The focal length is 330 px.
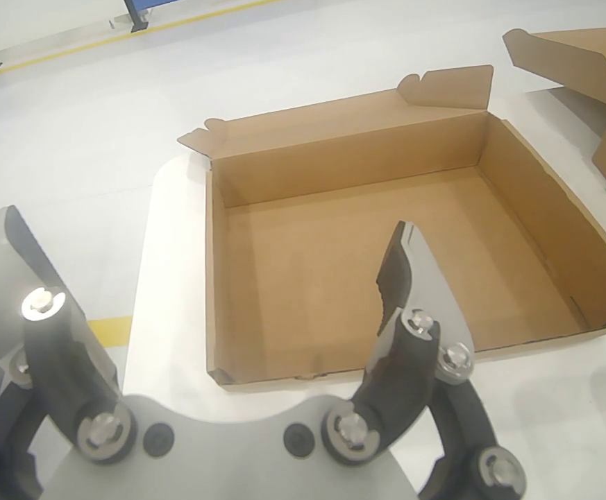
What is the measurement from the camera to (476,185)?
1.331ft

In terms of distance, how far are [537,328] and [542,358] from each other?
2.5 centimetres

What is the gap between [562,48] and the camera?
1.400 feet

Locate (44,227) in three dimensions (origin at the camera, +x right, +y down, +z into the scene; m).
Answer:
(-1.226, -0.094, 1.375)

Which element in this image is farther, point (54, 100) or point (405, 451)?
point (54, 100)

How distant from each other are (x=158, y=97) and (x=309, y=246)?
201.4 cm

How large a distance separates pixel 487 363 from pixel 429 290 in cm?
24.3

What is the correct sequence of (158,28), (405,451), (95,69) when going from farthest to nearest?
(158,28), (95,69), (405,451)

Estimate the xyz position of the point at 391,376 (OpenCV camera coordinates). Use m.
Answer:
(0.018, 0.027, 0.079)

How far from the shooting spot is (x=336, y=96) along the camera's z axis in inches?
68.42

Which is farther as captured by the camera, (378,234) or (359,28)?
(359,28)

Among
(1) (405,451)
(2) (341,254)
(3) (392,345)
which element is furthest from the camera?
(2) (341,254)

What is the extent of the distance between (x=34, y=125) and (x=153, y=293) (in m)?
2.392

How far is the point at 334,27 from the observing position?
2.172 metres

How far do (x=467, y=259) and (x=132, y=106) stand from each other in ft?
7.039

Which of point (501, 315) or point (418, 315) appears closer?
point (418, 315)

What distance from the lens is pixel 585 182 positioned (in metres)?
0.405

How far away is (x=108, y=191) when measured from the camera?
4.854ft

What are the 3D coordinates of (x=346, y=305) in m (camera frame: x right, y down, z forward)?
(0.040, 0.052, 0.336)

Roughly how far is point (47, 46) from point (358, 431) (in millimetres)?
3974

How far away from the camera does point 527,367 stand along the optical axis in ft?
0.999

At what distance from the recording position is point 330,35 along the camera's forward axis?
2.103 metres

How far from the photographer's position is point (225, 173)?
37.4cm
